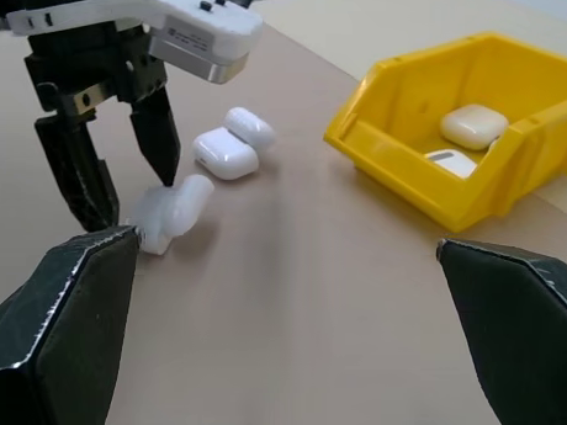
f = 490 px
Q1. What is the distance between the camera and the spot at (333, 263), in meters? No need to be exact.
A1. 0.28

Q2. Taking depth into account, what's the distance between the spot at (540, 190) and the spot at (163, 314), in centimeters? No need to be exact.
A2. 27

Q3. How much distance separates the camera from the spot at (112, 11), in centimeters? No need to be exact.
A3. 20

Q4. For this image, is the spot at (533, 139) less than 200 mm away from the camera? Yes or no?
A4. No.

